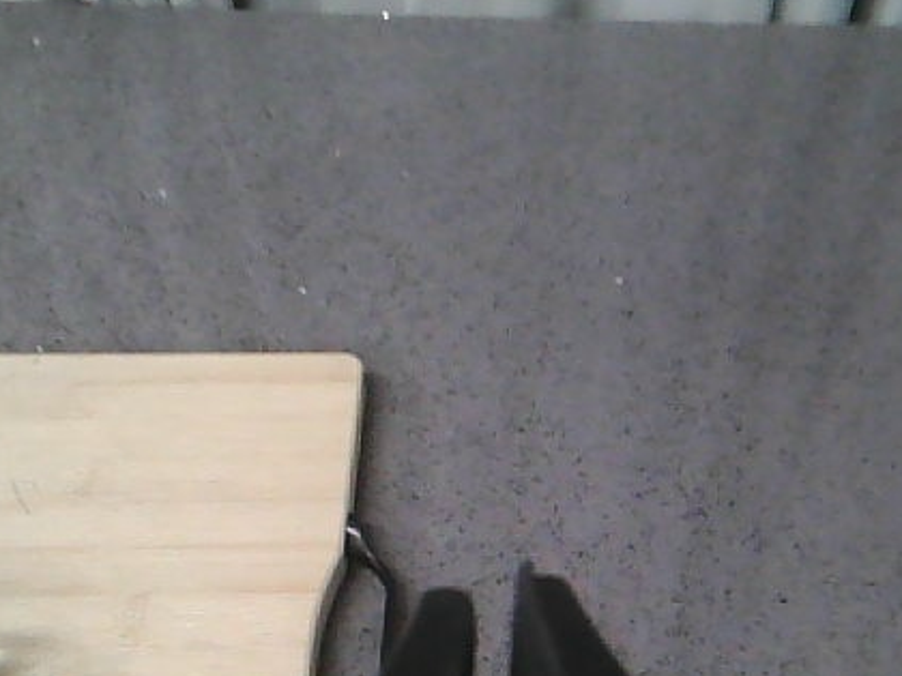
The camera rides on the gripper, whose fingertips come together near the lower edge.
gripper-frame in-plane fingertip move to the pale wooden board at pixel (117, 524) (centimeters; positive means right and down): [-14, 12]
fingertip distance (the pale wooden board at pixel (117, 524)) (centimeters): 31
